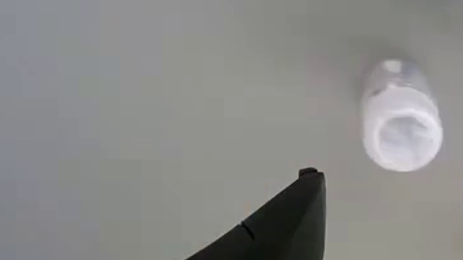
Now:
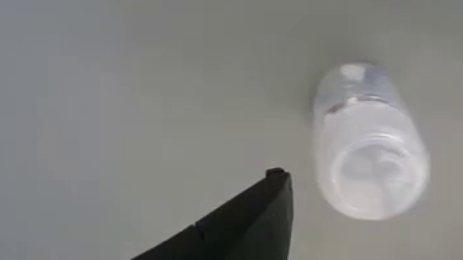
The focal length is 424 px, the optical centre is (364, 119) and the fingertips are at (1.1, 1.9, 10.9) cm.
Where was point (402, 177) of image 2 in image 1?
[427, 140]
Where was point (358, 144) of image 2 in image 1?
[394, 116]
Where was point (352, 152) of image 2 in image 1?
[389, 122]
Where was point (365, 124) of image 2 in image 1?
[399, 103]
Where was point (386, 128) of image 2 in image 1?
[414, 106]
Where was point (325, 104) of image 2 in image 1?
[369, 88]
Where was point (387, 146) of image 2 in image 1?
[416, 118]
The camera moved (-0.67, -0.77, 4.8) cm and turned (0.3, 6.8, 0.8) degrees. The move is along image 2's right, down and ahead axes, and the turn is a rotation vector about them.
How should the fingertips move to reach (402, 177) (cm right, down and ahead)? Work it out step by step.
Match in image 1: (427, 140)
Lens distortion: small
With the camera's turn undone = (427, 140) rotated by (-0.3, -6.8, -0.8) degrees = (377, 141)
Disparity in y = 141 - 177 = -36 px
Pixels from centre = 141 - 119 = 22 px
Depth = (focal length · move down - pixels from centre · move ahead) / disparity = (424 · (-0.77) - 22 · 4.8) / (-36) = (-326.48 - 105.6) / (-36) = -432.08 / (-36) = 12.0 cm
Right of the camera = (x - centre x) · depth / focal length = (402 - 364) · 12.0 / 424 = 1.1 cm
Down from the camera = (y - centre y) · depth / focal length = (177 - 119) · 12.0 / 424 = 1.6 cm
Offset = (right, down, depth) - fingertips = (1.1, 1.6, 12.0) - (1.1, 1.9, 10.9) = (0.0, -0.3, 1.1) cm
Would the fingertips close on that exact spot? maybe
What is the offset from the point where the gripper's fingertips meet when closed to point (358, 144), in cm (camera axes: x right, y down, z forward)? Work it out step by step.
Match in image 1: (394, 116)
Lens distortion: small
With the camera's turn undone = (394, 116) rotated by (-0.3, -6.8, -0.8) degrees = (344, 118)
Disparity in y = 118 - 144 = -26 px
Pixels from centre = 118 - 119 = -1 px
Depth = (focal length · move down - pixels from centre · move ahead) / disparity = (424 · (-0.77) - (-1) · 4.8) / (-26) = (-326.48 - (-4.8)) / (-26) = -321.68 / (-26) = 12.4 cm
Right of the camera = (x - centre x) · depth / focal length = (358 - 364) · 12.4 / 424 = -0.2 cm
Down from the camera = (y - centre y) · depth / focal length = (144 - 119) · 12.4 / 424 = 0.7 cm
Offset = (right, down, depth) - fingertips = (-0.2, 0.7, 12.4) - (1.1, 1.9, 10.9) = (-1.3, -1.2, 1.5) cm
Would the fingertips close on that exact spot? no
